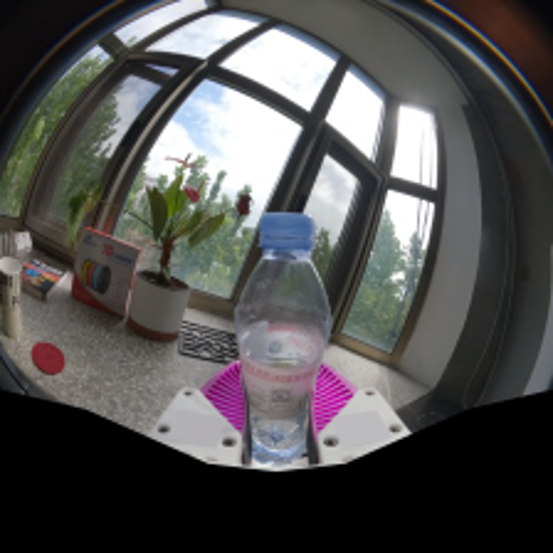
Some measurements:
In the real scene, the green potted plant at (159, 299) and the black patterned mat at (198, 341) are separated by 201 mm, point to point.
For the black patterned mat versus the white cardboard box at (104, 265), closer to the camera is the white cardboard box.
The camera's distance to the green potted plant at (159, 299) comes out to 472 mm.
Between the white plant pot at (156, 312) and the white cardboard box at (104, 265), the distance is 212 mm.
